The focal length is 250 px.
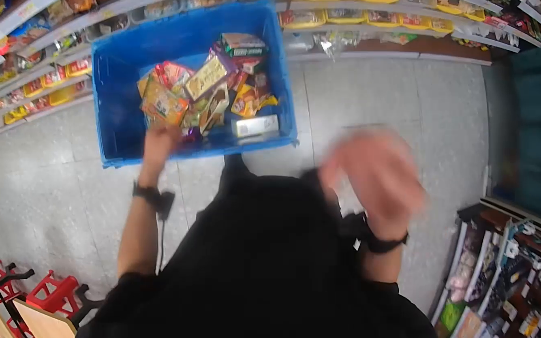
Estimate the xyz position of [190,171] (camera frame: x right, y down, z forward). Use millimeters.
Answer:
(-470, 19, 1418)

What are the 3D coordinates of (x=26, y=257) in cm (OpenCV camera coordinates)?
(-228.0, 95.3, 141.0)

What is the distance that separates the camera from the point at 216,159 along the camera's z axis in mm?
1445

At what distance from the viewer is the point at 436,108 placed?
1489 millimetres

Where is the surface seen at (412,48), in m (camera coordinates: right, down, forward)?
(1.470, -1.132, 1.962)

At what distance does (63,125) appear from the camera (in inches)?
48.25

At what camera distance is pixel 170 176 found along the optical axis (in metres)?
1.405

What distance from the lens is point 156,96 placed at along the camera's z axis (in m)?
0.788

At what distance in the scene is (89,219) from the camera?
140.9 centimetres

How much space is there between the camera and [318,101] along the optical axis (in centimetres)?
137.7

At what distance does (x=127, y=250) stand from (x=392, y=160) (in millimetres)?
438

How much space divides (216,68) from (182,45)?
16.4 centimetres

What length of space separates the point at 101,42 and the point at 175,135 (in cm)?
44.3

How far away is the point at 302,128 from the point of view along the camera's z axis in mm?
1416

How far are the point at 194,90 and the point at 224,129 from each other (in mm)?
184

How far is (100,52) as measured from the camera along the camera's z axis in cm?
59.1
